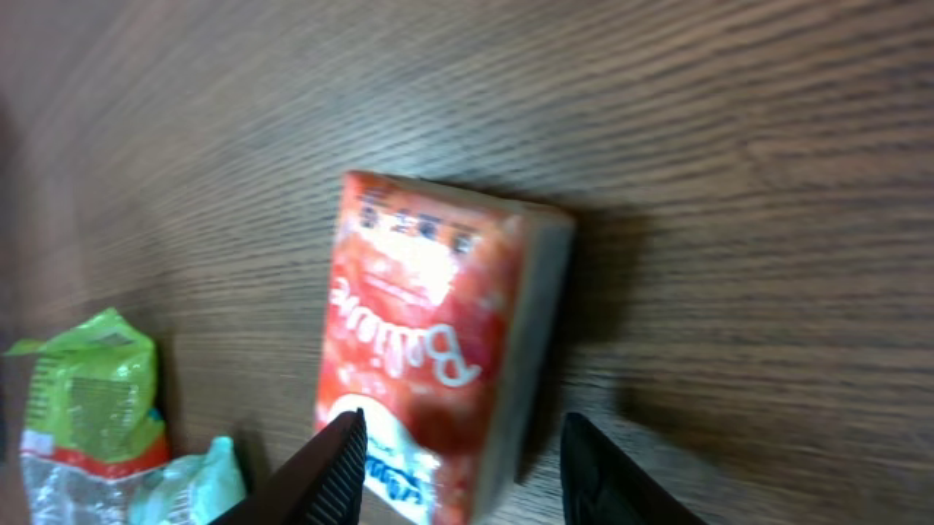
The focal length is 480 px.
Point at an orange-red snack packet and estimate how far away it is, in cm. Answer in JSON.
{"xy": [453, 254], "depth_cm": 9.0}
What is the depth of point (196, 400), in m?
0.222
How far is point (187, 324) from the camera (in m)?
0.221
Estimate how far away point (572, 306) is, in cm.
10.7
